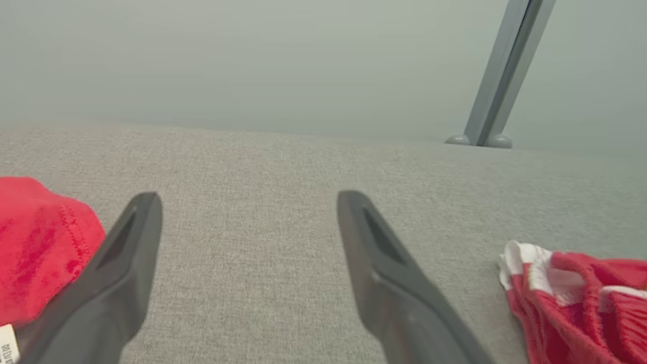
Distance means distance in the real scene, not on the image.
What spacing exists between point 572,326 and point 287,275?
5.35 inches

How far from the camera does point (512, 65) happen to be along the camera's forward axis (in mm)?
714

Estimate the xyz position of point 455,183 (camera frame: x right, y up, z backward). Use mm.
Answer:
(103, -1, -372)

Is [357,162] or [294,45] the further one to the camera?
[294,45]

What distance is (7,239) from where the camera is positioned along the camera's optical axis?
200 millimetres

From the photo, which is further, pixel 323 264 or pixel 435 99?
pixel 435 99

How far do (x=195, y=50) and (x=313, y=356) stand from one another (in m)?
0.54

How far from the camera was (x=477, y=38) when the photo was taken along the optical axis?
67.3cm

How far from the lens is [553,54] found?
2.316ft

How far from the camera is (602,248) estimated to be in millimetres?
315

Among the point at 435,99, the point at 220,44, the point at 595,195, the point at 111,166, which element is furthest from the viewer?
the point at 435,99

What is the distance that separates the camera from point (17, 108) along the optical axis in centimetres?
66.1

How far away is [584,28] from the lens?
0.69m

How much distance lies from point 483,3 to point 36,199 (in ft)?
2.03

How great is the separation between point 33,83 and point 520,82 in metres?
0.76

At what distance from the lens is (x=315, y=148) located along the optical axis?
1.319 ft

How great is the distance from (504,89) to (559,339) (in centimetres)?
59.0

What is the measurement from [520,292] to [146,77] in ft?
1.96

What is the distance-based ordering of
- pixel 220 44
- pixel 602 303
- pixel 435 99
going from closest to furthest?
pixel 602 303
pixel 220 44
pixel 435 99

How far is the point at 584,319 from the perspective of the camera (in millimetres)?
216

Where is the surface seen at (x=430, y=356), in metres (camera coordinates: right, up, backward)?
(0.016, -0.026, -0.069)

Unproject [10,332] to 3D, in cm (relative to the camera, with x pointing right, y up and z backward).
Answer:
(-13.7, -6.7, -17.9)

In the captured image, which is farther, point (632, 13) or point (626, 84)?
point (626, 84)
